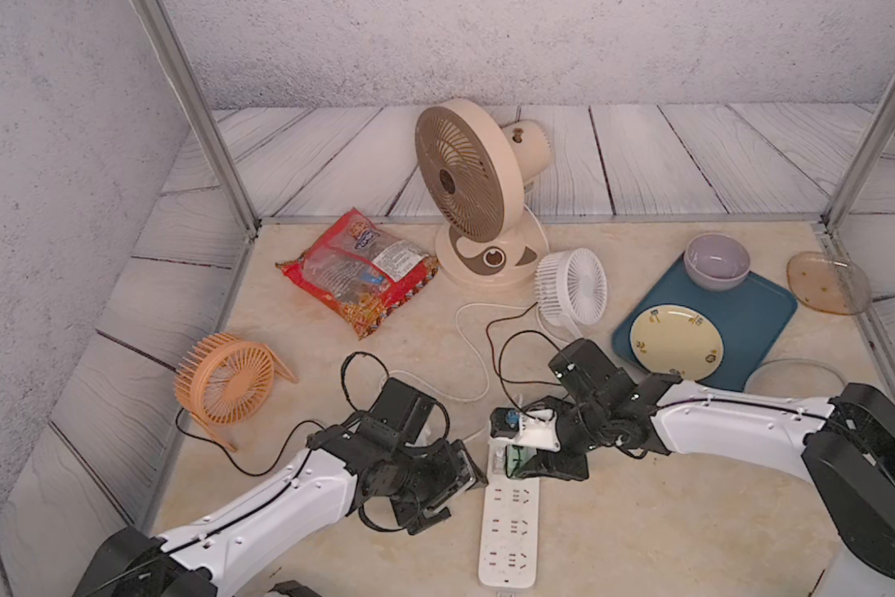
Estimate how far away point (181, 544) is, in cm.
45.4
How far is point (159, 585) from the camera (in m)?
0.452
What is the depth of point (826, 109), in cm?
108.9
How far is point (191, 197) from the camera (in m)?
1.065
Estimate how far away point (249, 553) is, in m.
0.479
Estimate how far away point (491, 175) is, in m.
0.909
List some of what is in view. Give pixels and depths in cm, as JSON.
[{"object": "red snack bag", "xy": [362, 269], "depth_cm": 107.7}, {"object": "small white fan", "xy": [571, 287], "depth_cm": 98.5}, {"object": "teal plastic tray", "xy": [753, 315], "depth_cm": 107.6}, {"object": "beige desk fan", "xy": [475, 172], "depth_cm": 93.3}, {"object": "amber glass dish", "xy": [821, 281], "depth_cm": 113.8}, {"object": "lilac ceramic bowl", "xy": [713, 262], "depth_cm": 111.8}]
